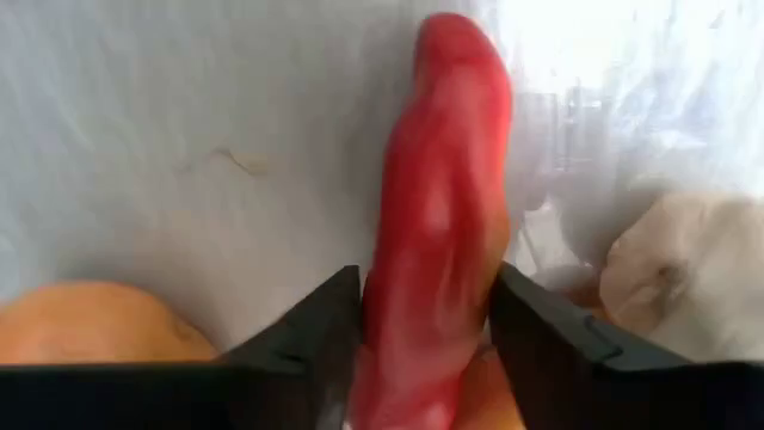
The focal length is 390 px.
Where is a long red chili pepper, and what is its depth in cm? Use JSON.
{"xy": [444, 220], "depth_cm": 8.8}
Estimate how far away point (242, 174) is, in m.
0.121
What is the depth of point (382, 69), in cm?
10.4
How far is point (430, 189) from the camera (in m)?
0.086
